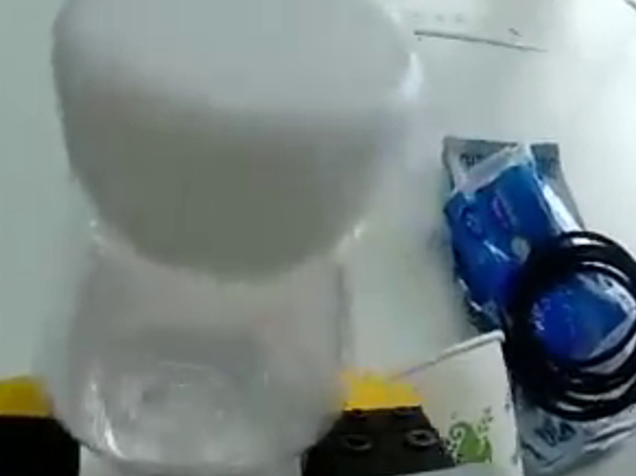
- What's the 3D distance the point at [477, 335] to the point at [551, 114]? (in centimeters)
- 28.3 centimeters
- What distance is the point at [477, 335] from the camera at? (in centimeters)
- 23.6 centimeters
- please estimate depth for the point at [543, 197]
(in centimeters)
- 25.3 centimeters
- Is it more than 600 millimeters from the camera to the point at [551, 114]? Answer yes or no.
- No
